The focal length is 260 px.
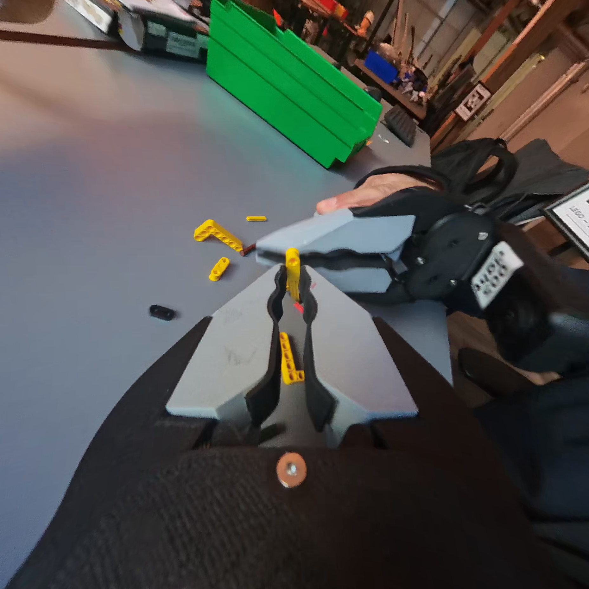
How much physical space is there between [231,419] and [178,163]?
0.290m

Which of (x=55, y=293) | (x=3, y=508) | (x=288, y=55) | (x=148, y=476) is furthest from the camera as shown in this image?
(x=288, y=55)

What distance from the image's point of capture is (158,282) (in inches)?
7.39

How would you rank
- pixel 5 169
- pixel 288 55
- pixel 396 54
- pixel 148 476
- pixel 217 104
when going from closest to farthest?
pixel 148 476
pixel 5 169
pixel 288 55
pixel 217 104
pixel 396 54

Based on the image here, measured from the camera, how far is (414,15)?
4944 mm

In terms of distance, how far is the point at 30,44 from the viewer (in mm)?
268

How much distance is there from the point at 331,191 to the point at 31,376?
402mm

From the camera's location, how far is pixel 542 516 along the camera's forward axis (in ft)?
0.782

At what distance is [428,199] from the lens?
0.504 feet

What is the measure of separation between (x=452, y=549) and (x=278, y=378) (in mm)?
60

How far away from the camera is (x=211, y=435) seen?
2.41 inches

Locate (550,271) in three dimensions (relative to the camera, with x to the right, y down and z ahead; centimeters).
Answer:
(14.3, -1.2, 14.3)

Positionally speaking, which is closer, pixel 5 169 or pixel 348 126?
pixel 5 169

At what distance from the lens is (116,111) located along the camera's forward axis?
0.272 metres

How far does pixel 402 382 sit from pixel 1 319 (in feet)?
0.641

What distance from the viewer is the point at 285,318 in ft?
0.736

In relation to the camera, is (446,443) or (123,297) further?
(123,297)

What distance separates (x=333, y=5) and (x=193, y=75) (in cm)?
492.2

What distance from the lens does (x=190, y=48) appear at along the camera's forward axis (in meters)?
0.416

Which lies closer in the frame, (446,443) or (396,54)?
(446,443)

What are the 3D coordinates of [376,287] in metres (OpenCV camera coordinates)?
(0.064, -0.005, 0.197)

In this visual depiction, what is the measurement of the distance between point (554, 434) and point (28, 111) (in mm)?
587

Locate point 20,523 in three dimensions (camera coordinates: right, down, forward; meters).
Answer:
(-0.110, 0.092, 0.103)
